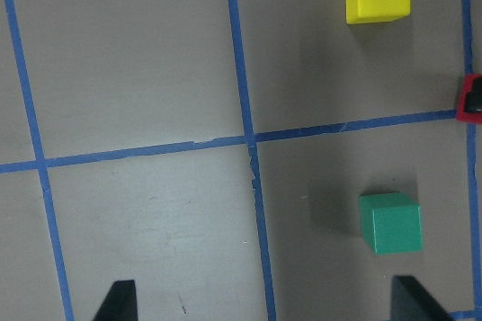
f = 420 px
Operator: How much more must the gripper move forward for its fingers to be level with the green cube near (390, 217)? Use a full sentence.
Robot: Looking down the gripper's axis, the fingertips are behind the green cube near (390, 217) by 25.9 centimetres.
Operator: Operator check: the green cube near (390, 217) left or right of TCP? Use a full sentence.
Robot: The side of the gripper that the green cube near (390, 217) is on is the right.
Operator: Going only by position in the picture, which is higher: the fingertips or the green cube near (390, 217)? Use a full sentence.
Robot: The green cube near (390, 217) is higher in the picture.
